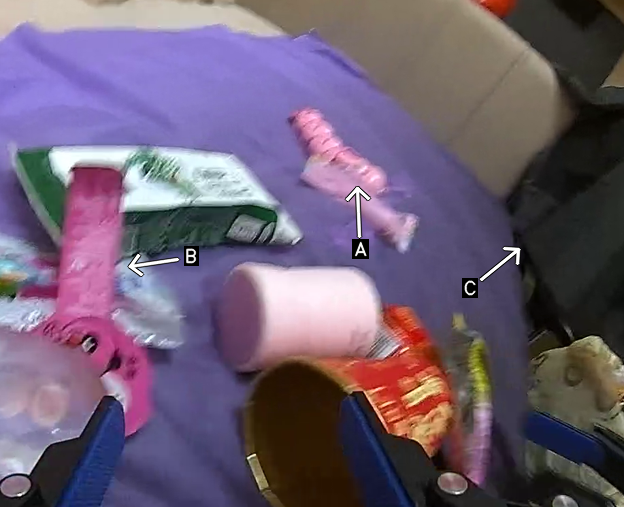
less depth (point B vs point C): Point B.
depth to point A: 37cm.
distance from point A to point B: 23cm.
